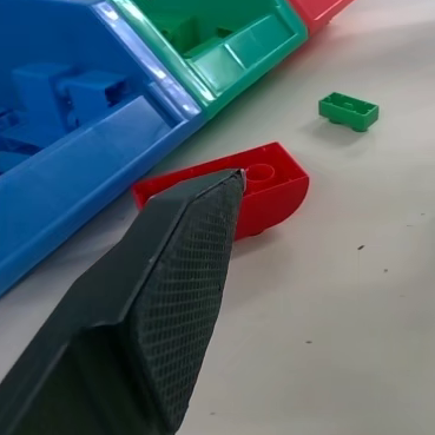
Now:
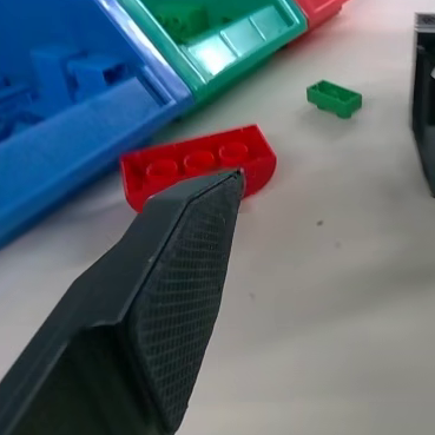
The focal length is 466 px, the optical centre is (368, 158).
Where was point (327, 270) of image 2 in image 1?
[381, 301]
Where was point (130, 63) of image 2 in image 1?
[133, 79]
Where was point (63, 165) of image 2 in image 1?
[70, 199]
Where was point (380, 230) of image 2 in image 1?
[427, 251]
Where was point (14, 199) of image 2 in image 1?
[18, 244]
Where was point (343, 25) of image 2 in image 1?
[336, 34]
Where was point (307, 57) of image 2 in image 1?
[306, 68]
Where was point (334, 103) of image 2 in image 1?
[351, 115]
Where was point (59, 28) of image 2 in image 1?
[47, 43]
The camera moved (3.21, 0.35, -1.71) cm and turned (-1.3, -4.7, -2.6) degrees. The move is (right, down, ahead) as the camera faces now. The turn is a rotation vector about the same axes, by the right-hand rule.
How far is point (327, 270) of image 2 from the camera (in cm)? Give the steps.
In image 1: (381, 301)
Lens distortion: small
Corrected for the turn = (381, 301) rotated by (1.3, 4.7, 2.6) degrees = (413, 292)
Disparity in x = 413 - 327 = 86 px
Pixels from centre = 413 - 368 = 45 px
Depth = (focal length × move right - pixels from centre × move ahead) / disparity = (466 × 3.21 - 45 × (-1.71)) / 86 = (1495.86 - (-76.95)) / 86 = 1572.81 / 86 = 18.3 cm
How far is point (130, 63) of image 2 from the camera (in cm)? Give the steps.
In image 1: (133, 79)
Lens distortion: small
Corrected for the turn = (133, 79) rotated by (1.3, 4.7, 2.6) degrees = (182, 62)
Disparity in x = 182 - 130 = 52 px
Pixels from centre = 182 - 368 = -186 px
Depth = (focal length × move right - pixels from centre × move ahead) / disparity = (466 × 3.21 - (-186) × (-1.71)) / 52 = (1495.86 - 318.06) / 52 = 1177.8 / 52 = 22.6 cm
